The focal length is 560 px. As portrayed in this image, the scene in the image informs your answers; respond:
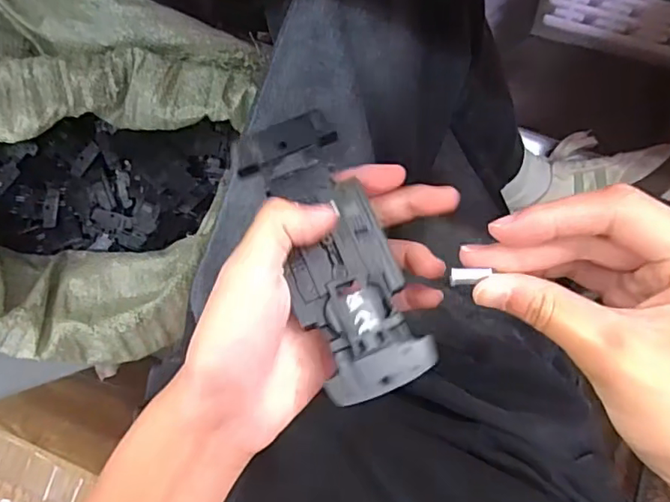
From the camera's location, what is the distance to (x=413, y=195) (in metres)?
0.244

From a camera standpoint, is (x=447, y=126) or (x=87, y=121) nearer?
(x=447, y=126)

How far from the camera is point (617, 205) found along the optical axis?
0.176m

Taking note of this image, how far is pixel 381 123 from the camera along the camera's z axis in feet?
1.188

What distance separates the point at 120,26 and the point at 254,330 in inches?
18.09

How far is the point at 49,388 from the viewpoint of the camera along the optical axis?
69.9cm

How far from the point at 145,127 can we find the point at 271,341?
0.429 m

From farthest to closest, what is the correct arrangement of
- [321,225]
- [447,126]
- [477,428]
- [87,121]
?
[87,121] > [447,126] > [477,428] > [321,225]

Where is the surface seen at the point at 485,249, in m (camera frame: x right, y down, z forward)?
(0.056, 0.000, 0.207)

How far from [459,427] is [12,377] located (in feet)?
3.520

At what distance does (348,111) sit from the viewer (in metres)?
0.357

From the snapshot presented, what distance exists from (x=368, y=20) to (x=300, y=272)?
20.2 centimetres

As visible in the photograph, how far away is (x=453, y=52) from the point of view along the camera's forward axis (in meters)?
0.382

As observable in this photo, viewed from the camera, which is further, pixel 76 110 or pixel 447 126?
pixel 76 110

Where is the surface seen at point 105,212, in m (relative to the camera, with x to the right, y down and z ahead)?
(-0.269, -0.045, 0.652)

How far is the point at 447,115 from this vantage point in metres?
0.396

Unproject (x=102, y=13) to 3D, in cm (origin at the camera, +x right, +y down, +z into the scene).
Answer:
(-22.9, -23.4, 54.8)

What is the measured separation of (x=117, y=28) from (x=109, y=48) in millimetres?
21

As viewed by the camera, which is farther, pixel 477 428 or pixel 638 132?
pixel 638 132

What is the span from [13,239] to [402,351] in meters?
0.578

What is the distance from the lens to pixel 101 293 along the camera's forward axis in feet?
1.872

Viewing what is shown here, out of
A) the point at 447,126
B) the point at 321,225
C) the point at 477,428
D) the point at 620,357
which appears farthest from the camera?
the point at 447,126

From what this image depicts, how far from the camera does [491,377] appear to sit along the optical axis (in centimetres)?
34.0
